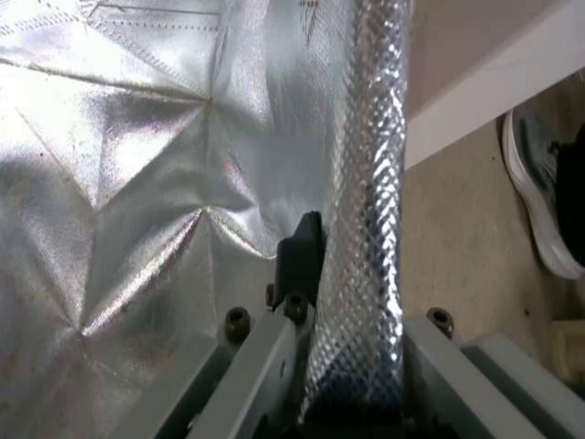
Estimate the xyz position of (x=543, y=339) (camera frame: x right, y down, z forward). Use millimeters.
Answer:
(432, 154, 503)

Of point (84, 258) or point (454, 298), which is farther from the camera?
point (454, 298)

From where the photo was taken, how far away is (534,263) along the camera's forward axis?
20.48 inches

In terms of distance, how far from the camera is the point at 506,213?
502 millimetres

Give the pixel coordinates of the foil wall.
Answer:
(365, 182)

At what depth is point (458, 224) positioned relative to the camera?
0.44 m

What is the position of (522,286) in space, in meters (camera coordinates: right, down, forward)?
(0.388, 0.084, 0.493)

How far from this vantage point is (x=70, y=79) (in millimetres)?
253

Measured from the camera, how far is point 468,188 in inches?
18.29

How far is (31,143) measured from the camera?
9.32 inches

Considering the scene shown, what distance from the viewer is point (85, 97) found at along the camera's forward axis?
0.844 feet

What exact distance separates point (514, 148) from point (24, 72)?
67.6 cm

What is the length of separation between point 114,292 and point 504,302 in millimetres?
534

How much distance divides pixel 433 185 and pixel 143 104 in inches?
15.11

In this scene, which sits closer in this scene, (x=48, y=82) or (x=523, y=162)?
(x=48, y=82)

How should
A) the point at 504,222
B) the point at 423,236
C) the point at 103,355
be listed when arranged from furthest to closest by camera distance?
the point at 504,222
the point at 423,236
the point at 103,355

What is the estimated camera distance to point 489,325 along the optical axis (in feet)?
1.45

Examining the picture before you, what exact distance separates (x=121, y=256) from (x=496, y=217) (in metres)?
0.54
